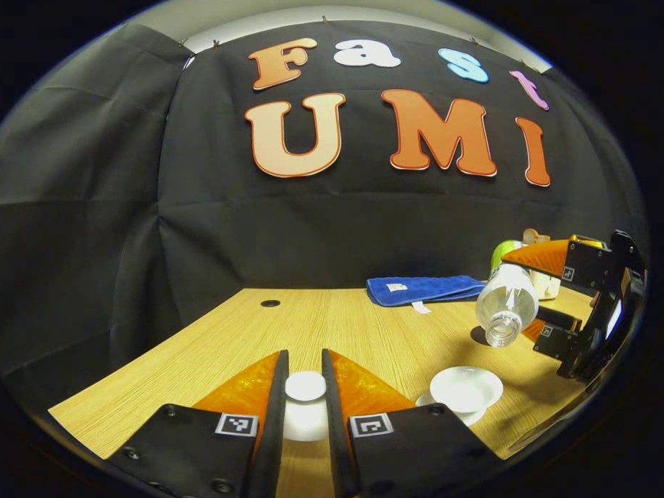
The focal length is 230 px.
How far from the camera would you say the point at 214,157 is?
617 millimetres

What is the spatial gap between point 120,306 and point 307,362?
52.4 cm

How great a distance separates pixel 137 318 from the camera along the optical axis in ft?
1.475

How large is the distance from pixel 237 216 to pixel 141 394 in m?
0.604

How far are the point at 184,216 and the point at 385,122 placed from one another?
0.704 meters

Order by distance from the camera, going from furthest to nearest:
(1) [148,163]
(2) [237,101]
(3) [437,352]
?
(2) [237,101] > (1) [148,163] > (3) [437,352]

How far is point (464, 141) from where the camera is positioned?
56.4 centimetres

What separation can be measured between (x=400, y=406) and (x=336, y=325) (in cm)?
41.4

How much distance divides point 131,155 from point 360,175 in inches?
27.00

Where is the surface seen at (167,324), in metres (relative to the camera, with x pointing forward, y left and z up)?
(0.578, 0.533, -0.281)

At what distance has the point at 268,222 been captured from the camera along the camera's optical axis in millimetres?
668

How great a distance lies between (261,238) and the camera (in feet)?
2.224

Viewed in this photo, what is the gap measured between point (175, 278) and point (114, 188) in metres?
0.393

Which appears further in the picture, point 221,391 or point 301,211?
point 301,211

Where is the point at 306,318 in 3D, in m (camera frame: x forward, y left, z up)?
(0.511, 0.058, -0.183)

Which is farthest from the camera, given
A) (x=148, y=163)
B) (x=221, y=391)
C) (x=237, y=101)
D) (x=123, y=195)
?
(x=237, y=101)

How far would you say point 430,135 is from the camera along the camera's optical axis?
1.892ft

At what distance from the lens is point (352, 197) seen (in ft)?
2.133

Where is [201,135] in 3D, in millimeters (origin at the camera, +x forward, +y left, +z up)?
(586, 414, 436)

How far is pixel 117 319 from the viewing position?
378 millimetres

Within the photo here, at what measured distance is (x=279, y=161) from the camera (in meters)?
0.635

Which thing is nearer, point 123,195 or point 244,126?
point 123,195

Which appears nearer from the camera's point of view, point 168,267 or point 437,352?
point 437,352
